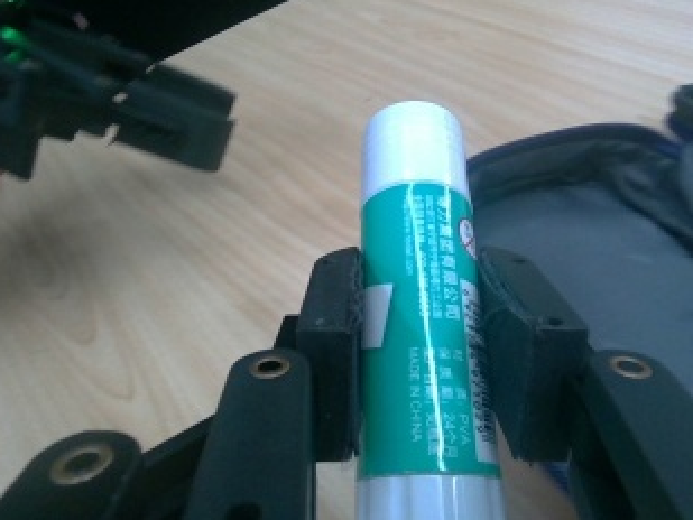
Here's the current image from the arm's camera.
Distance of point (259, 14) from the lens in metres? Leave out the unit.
0.436
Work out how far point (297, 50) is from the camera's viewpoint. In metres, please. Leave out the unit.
0.375
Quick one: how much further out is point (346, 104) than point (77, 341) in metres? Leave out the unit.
0.093
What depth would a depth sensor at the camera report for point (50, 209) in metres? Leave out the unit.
0.291
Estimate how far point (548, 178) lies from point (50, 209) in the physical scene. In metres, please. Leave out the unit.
0.273
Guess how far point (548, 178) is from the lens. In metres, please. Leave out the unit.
0.221
